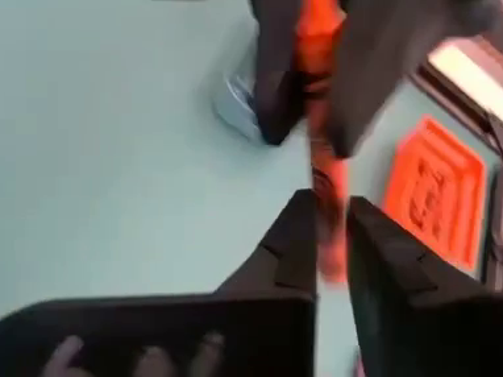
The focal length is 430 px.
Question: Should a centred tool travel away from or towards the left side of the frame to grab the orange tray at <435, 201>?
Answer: away from

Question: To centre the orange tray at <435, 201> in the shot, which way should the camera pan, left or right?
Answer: right

